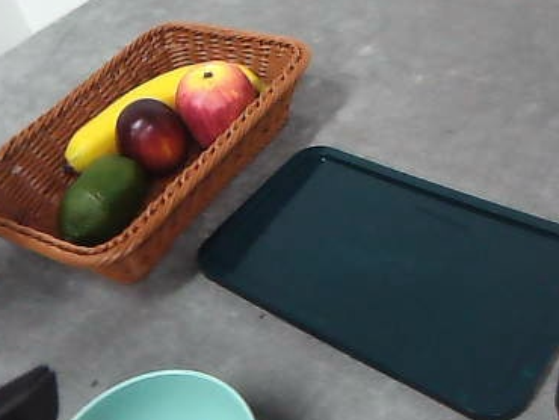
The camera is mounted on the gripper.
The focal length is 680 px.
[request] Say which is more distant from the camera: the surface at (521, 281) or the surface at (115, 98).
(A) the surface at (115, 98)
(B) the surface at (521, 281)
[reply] A
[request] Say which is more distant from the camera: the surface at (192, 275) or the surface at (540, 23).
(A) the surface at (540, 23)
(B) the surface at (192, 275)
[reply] A
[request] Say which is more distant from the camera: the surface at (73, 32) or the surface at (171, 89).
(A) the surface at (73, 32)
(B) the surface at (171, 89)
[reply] A
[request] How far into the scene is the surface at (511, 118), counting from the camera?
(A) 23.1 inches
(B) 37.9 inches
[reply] A
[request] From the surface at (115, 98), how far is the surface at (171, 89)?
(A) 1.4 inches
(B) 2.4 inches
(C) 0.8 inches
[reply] B
